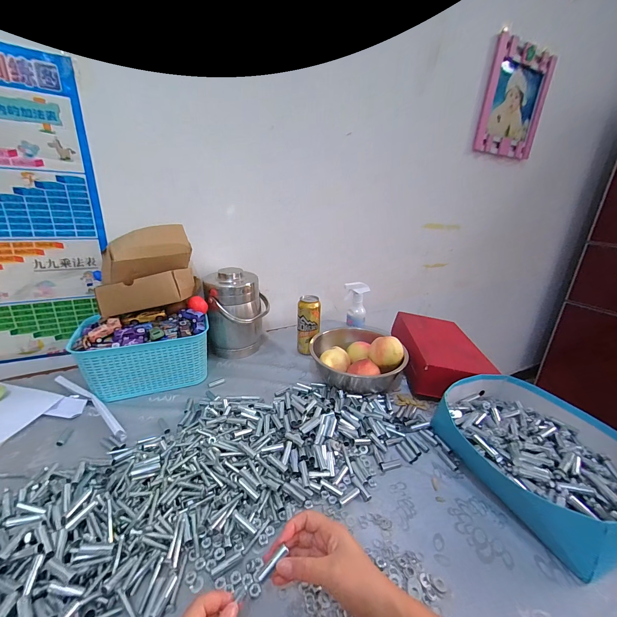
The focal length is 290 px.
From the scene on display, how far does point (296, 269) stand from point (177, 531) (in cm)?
76.4

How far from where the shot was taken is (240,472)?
0.47m

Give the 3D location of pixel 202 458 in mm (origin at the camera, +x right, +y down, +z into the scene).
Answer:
(-174, 246, 479)

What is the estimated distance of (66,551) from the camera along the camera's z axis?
0.36 metres

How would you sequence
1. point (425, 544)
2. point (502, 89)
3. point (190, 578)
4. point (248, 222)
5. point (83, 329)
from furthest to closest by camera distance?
point (502, 89) → point (248, 222) → point (83, 329) → point (425, 544) → point (190, 578)

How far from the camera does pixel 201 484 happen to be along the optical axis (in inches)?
17.76

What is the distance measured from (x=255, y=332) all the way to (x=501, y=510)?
0.65m

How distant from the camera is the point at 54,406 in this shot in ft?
2.05

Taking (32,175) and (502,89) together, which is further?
(502,89)

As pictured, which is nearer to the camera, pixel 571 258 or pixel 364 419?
pixel 364 419

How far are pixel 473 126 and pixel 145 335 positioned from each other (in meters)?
1.31

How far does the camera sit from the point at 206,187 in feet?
2.66

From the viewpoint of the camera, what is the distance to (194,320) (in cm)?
70.9

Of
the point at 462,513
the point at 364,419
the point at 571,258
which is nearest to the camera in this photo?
the point at 462,513

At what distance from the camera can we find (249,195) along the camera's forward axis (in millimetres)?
847

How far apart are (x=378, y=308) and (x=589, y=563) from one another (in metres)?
0.96

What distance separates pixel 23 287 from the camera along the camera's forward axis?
2.236 ft

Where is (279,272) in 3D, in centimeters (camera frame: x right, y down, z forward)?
(-9.7, -12.0, 97.8)

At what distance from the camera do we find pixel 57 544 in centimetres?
37.0

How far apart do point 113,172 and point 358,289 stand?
706mm

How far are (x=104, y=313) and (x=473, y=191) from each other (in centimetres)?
142.8

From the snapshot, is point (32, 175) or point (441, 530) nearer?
point (441, 530)

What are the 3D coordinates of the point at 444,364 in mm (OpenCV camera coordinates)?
(310, 128, 667)
